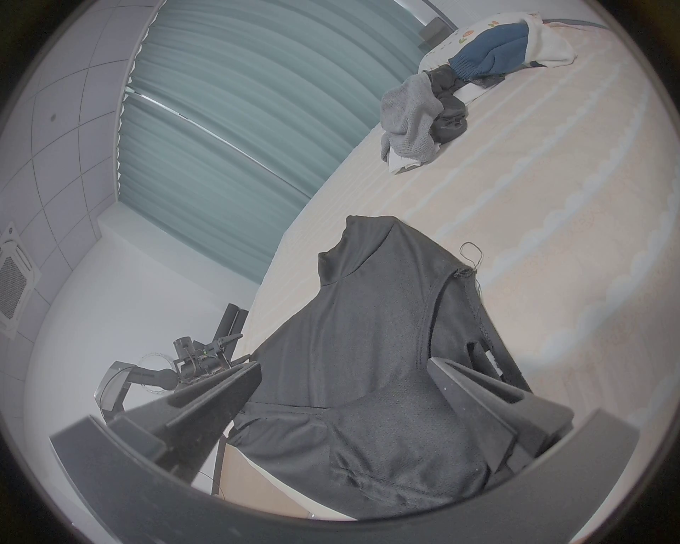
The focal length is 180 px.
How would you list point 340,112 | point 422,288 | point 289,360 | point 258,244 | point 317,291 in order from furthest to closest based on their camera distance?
1. point 258,244
2. point 340,112
3. point 317,291
4. point 289,360
5. point 422,288

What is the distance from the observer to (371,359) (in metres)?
0.18

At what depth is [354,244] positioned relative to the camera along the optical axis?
0.34 metres

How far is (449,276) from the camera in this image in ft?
0.49

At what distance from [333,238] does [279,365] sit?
1.053ft

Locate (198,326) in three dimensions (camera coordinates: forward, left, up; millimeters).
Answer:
(1864, 1735, -665)

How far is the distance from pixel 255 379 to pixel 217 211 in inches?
87.02

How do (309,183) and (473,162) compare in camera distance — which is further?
(309,183)

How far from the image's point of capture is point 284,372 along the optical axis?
0.32 metres

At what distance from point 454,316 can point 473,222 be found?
0.10 metres

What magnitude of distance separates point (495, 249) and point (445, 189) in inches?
4.91

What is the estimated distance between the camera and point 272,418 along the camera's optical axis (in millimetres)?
257

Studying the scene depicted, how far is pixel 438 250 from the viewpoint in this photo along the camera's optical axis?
176 millimetres

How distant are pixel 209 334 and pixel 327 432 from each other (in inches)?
96.08

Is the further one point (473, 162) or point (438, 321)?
point (473, 162)

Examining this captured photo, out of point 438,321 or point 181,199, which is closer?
point 438,321

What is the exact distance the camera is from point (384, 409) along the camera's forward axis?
135 millimetres

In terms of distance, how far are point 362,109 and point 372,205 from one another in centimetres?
124.1

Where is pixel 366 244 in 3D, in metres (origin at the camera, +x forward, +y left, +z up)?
(0.297, -0.043, 0.045)

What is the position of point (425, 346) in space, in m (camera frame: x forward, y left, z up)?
(0.142, -0.074, -0.064)

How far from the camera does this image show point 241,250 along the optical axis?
2.16 metres

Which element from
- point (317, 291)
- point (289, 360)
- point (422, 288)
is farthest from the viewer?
point (317, 291)

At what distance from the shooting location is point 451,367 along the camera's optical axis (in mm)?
73
